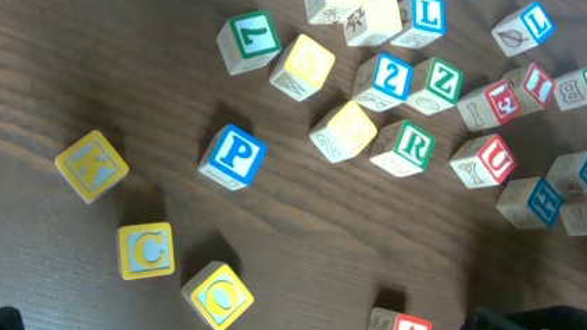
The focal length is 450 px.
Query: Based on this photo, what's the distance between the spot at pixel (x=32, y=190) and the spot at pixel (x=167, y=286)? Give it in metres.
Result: 0.101 meters.
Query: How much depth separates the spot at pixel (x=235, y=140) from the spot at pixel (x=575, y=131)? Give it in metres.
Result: 0.177 meters.
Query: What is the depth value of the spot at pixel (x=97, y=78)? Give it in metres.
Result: 0.279 meters.
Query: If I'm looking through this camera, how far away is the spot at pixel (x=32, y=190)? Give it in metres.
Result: 0.253 meters.
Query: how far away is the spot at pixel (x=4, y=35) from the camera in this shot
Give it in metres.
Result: 0.260 meters.
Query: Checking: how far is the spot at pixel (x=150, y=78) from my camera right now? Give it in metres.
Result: 0.294 meters.
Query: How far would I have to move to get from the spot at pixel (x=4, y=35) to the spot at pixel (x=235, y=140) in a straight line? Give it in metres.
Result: 0.157 meters.
